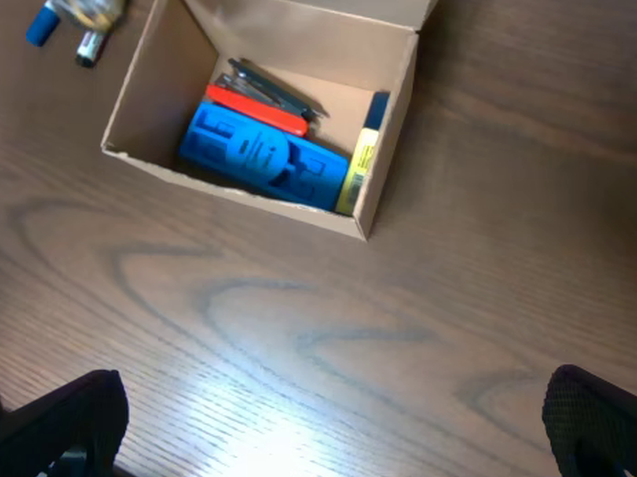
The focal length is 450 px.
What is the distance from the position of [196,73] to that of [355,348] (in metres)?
0.28

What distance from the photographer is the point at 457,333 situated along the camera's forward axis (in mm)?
357

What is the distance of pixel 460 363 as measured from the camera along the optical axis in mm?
353

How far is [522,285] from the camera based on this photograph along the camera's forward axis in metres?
0.35

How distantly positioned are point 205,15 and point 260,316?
0.25 metres

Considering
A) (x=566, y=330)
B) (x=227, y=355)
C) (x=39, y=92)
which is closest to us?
(x=566, y=330)

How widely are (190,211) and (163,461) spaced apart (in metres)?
0.22

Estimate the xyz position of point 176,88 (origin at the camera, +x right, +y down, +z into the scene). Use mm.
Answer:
(-118, -126, 375)

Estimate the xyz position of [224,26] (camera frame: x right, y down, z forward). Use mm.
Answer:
(-77, -175, 368)

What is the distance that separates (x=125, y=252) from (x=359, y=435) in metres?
0.26

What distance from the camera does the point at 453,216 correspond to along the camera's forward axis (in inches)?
14.56

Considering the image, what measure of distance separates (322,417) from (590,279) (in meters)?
0.24

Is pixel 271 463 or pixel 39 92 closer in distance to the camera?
pixel 271 463

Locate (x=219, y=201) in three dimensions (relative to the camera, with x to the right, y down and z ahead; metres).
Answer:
(-0.088, -0.033, 0.404)

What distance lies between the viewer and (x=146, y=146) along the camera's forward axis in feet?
1.19

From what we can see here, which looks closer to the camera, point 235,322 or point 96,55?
point 235,322

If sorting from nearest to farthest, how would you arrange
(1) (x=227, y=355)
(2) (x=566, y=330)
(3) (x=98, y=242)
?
(2) (x=566, y=330), (1) (x=227, y=355), (3) (x=98, y=242)

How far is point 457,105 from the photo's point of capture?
0.38 meters

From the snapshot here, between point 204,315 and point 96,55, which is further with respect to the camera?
point 96,55

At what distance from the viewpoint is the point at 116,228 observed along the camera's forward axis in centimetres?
41.6

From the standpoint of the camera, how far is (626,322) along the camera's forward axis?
0.34 meters

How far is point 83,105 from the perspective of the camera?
44.0cm

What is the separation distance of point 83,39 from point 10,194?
170 mm
